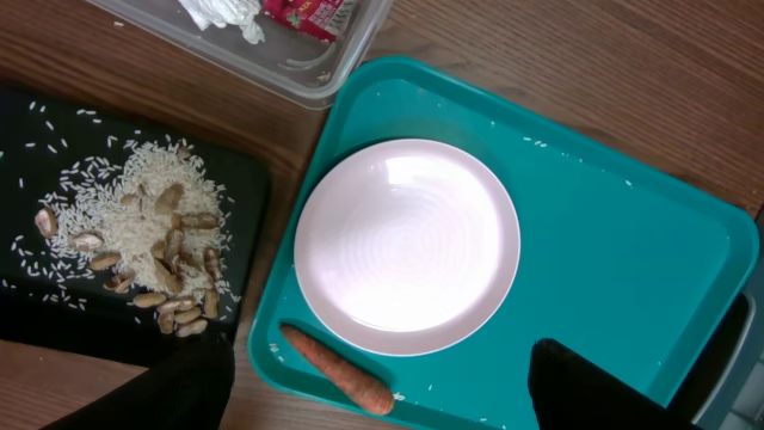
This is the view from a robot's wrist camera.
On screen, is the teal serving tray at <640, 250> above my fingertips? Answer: yes
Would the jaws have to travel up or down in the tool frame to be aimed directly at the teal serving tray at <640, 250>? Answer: down
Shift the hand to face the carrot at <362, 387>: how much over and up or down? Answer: 0.018 m to the left and 0.214 m down
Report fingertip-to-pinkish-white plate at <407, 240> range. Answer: 0.240 m
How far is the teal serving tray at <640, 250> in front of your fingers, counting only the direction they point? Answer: 0.240 m
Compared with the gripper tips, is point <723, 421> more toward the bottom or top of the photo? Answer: bottom
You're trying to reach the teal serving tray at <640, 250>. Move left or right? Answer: right
